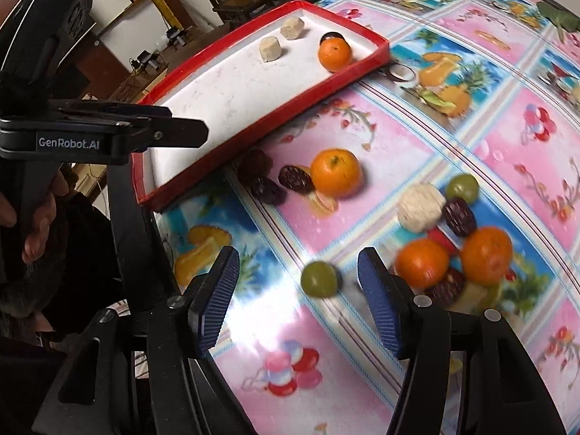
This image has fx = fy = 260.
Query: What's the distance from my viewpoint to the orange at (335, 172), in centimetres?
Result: about 17.0 centimetres
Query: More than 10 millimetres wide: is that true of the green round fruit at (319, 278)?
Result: yes
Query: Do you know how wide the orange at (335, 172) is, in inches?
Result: about 1.5 inches
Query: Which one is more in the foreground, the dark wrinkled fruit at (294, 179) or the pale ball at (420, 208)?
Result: the pale ball
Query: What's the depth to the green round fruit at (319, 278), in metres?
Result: about 0.151 metres
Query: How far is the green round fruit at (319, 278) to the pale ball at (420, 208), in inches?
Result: about 3.0 inches
